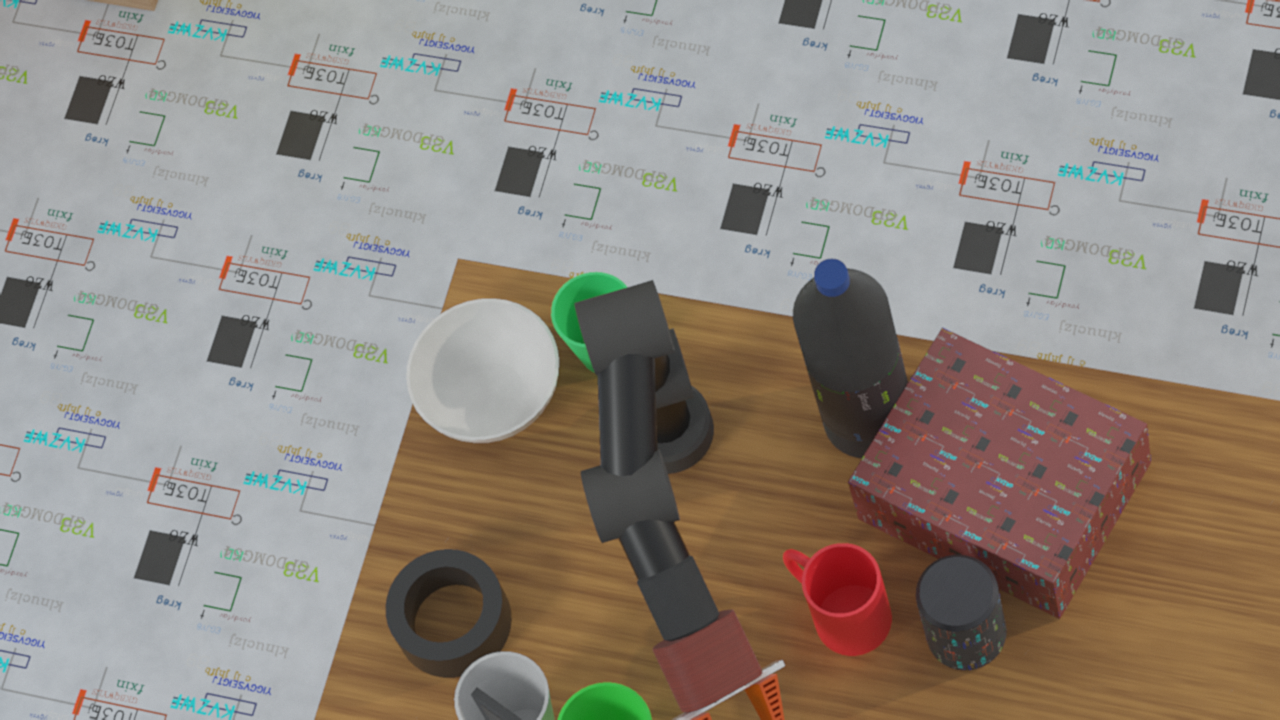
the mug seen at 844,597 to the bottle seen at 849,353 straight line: 0.3 m.
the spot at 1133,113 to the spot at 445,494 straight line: 1.2 m.
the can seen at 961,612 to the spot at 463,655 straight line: 0.5 m.
